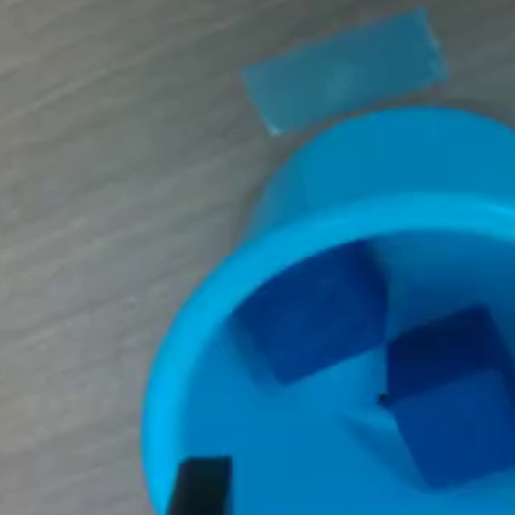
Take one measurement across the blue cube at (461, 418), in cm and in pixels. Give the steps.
Actual size ≈ 3.5 cm
Edge pixels: (426, 324), (483, 474)
Size in the image = √((483 - 426)² + (474 - 324)²) = 160 px
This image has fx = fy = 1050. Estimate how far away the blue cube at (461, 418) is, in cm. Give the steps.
Distance from the camera = focal length · actual size / size in the image = 1050 · 3.5 / 160 = 23.0 cm
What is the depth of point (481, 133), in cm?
22.3
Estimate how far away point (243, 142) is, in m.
0.244
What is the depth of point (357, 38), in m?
0.234
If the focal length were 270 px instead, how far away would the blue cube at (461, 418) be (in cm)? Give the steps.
Distance from the camera = focal length · actual size / size in the image = 270 · 3.5 / 160 = 5.9 cm
